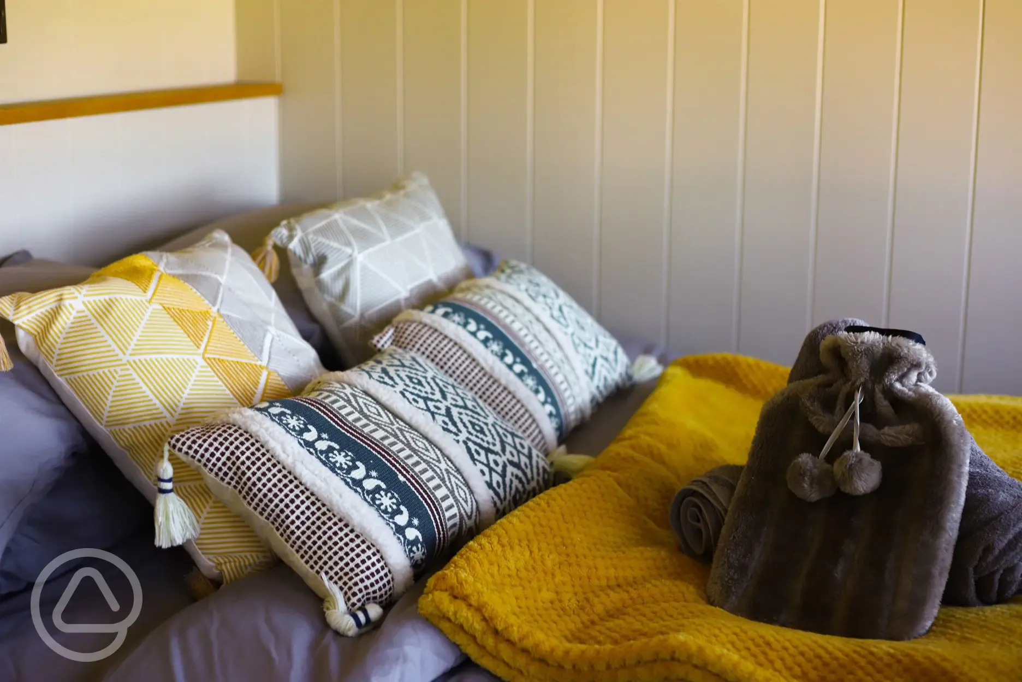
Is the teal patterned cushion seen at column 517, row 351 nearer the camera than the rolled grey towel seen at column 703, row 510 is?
no
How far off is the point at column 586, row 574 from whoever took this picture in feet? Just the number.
6.1
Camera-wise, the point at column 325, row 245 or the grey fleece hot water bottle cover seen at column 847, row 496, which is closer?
grey fleece hot water bottle cover seen at column 847, row 496
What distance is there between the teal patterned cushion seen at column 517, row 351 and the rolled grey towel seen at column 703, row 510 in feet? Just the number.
1.5
